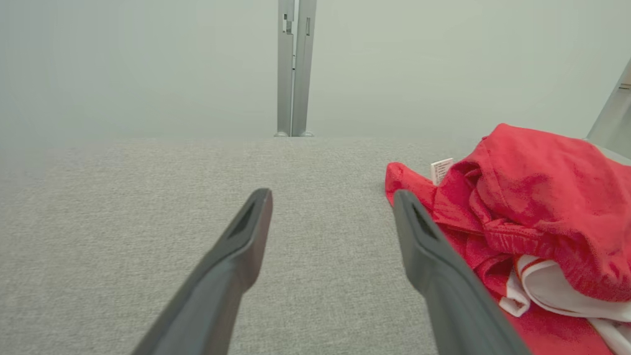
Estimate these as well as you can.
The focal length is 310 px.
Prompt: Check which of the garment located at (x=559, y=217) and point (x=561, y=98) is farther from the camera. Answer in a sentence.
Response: Of the two, the garment located at (x=559, y=217) and point (x=561, y=98), the farther is point (x=561, y=98).

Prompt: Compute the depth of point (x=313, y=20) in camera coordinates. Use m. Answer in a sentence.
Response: The camera sees point (x=313, y=20) at a depth of 0.639 m.

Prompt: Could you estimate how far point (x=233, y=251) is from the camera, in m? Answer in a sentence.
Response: From the viewpoint of this photo, point (x=233, y=251) is 0.079 m away.

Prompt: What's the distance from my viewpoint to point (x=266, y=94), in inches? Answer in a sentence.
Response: The camera sees point (x=266, y=94) at a depth of 27.7 in.

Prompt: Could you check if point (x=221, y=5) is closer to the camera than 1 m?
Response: yep

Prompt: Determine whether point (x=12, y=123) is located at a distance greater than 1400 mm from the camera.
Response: nope

